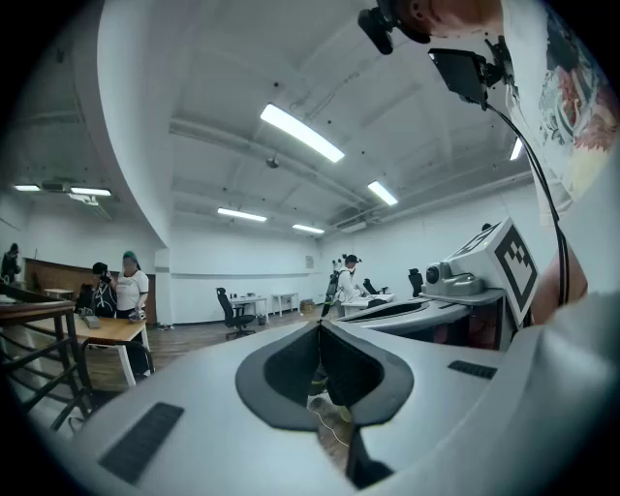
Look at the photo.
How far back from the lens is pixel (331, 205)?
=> 4.917 meters
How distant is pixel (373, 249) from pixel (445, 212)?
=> 2.672 meters
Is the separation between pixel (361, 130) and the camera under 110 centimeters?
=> nope
